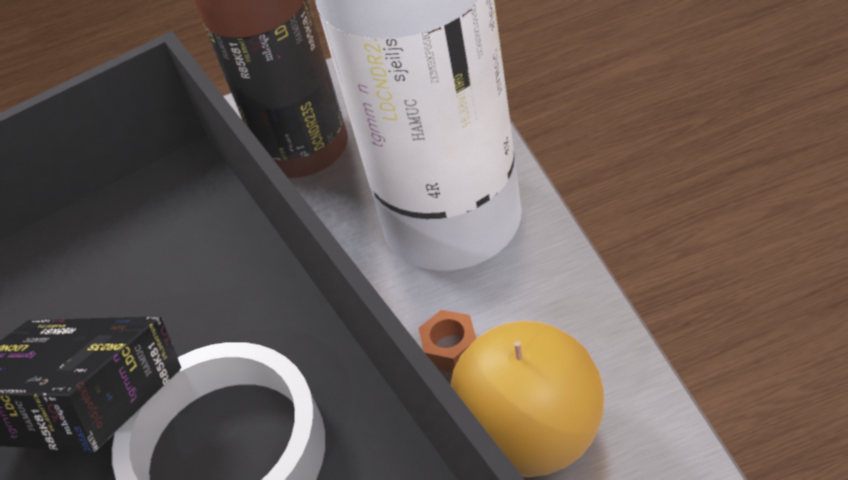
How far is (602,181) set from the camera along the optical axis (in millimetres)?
1742

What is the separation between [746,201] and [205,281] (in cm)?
130.6

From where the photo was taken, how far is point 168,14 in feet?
7.574

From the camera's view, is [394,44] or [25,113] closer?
[394,44]

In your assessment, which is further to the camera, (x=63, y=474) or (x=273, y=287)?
(x=273, y=287)

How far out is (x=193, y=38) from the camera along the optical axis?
222.9 centimetres

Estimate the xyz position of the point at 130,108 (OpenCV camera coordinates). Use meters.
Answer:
(-0.169, -0.076, 0.573)

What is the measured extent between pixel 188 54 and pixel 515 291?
0.223 metres

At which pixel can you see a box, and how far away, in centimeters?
(79, 379), 41.3 centimeters

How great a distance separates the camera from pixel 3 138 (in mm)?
542

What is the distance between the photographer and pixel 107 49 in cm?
225.6

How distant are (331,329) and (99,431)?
126 mm

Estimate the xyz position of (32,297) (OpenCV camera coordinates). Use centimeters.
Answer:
(-21.5, 3.2, 54.6)

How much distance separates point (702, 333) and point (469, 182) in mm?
1121

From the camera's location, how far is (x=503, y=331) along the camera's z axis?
414 mm

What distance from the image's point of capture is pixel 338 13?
40.4cm

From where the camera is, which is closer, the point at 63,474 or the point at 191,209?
the point at 63,474

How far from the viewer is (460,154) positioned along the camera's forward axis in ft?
1.494
